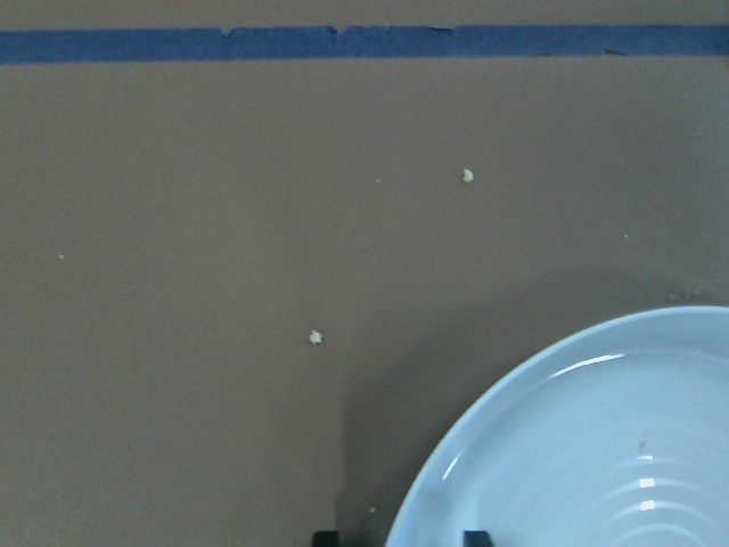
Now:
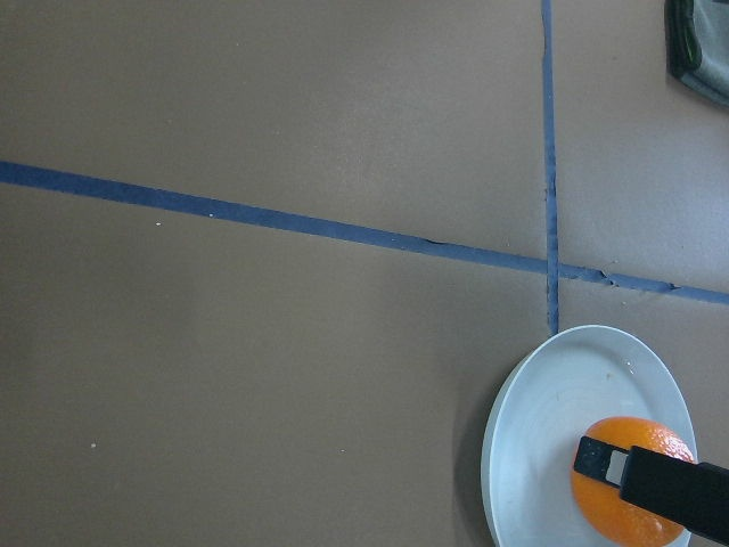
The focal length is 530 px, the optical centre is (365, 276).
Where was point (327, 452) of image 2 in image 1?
out of view
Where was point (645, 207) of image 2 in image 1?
out of view
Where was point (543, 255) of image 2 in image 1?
out of view
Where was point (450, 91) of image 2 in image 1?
out of view
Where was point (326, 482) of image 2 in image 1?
out of view
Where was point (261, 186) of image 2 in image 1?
out of view
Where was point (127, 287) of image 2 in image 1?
out of view
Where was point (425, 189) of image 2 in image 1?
out of view
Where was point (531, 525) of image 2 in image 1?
out of view
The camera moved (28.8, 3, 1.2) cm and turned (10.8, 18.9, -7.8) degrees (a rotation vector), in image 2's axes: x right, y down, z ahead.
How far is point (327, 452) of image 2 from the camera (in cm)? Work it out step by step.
In image 1: out of view, so can't triangulate
Estimated depth ≈ 28.5 cm
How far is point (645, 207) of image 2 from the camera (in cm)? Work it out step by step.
In image 1: out of view, so can't triangulate
Estimated depth ≈ 42.8 cm
